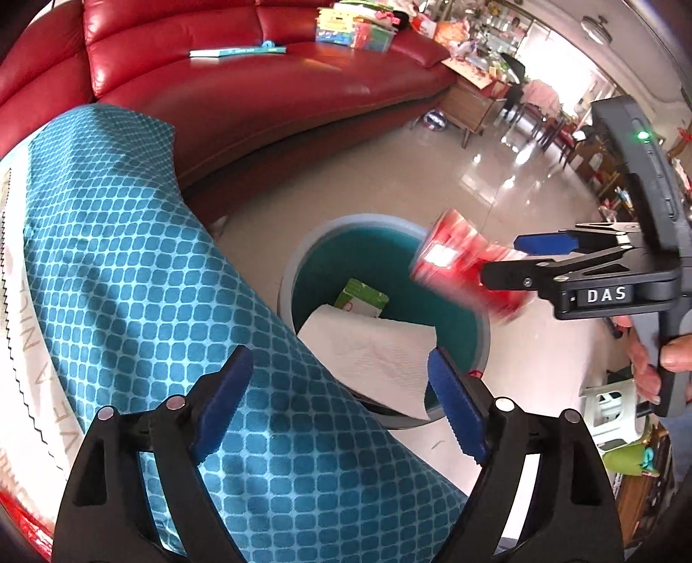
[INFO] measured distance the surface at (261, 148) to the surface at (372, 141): 0.80 m
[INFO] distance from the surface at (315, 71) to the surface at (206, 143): 0.43 m
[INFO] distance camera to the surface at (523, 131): 2.68 m
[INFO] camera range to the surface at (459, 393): 0.08 m
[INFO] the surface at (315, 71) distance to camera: 0.58 m
